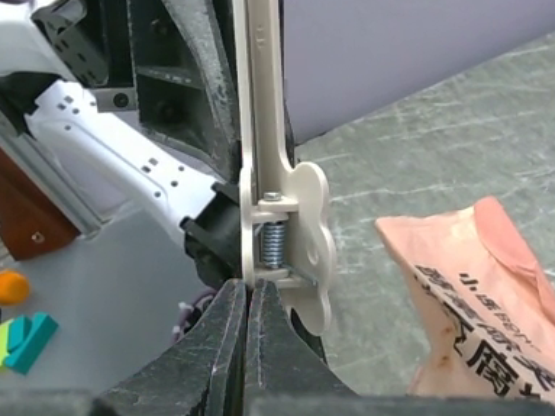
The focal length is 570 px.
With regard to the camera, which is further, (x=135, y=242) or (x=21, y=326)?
(x=135, y=242)

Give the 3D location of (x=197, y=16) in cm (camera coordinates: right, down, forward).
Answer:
(-2.5, -6.0, 17.9)

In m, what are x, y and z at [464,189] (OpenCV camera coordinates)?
(0.205, -0.020, 0.626)

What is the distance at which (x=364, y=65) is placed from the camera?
31.07 inches

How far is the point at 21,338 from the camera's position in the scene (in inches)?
27.89

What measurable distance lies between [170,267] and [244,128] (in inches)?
23.56

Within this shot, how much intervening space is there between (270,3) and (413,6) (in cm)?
66.2

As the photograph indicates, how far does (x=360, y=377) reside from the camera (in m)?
0.52

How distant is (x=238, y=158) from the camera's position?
6.40 inches

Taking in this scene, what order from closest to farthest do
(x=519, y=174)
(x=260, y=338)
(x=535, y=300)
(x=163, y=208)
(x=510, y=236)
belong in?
(x=260, y=338) → (x=535, y=300) → (x=510, y=236) → (x=163, y=208) → (x=519, y=174)

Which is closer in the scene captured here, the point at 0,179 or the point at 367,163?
the point at 367,163

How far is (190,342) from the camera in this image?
100 mm

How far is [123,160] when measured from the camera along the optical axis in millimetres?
529

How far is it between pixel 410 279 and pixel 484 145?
1.176ft

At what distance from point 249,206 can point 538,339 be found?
267 millimetres

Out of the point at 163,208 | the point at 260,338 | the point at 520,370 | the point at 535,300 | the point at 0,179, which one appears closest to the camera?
the point at 260,338

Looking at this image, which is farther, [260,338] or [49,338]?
[49,338]

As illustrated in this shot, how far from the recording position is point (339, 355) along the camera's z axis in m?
0.54

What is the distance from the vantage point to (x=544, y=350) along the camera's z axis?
1.097 ft

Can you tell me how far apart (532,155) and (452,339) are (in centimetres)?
37.1

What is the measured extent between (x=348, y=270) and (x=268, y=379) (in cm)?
53.7

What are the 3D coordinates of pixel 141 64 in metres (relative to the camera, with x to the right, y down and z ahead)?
(-0.050, -0.053, 0.211)

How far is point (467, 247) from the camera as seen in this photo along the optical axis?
390 mm
